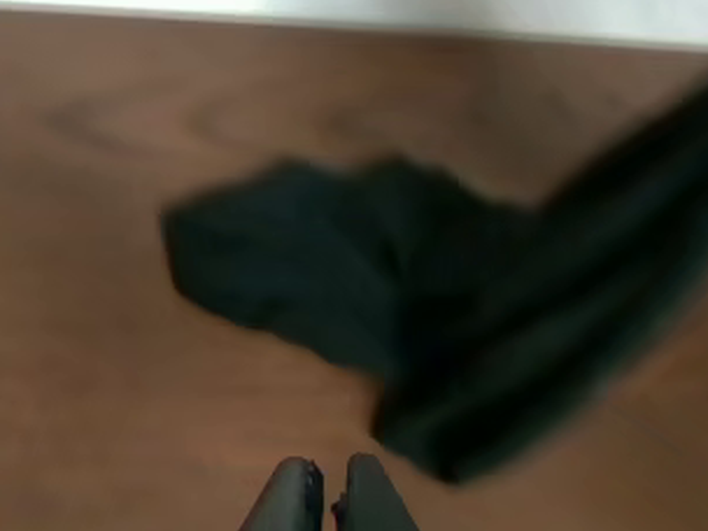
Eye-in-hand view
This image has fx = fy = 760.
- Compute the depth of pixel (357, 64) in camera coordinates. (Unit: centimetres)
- 62cm
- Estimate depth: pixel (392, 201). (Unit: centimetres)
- 55cm
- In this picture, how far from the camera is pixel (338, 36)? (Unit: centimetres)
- 63cm
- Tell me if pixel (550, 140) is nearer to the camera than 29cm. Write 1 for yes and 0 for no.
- 0
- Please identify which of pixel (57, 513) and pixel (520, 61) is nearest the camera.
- pixel (57, 513)
